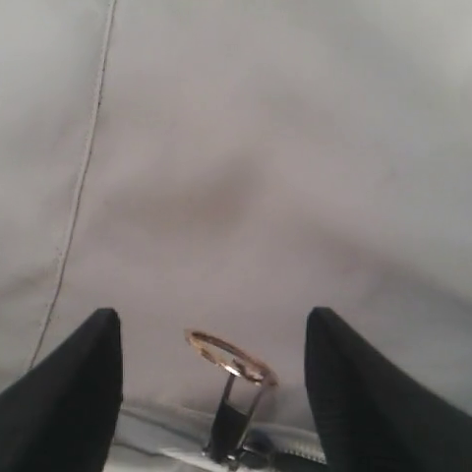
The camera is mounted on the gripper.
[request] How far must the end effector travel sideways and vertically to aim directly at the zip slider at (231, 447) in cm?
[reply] right: 0.8 centimetres / down: 8.2 centimetres
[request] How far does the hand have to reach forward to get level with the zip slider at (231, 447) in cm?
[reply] approx. 4.7 centimetres
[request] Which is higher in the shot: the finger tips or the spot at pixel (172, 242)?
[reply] the spot at pixel (172, 242)
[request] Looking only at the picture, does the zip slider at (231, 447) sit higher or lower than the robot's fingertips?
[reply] lower
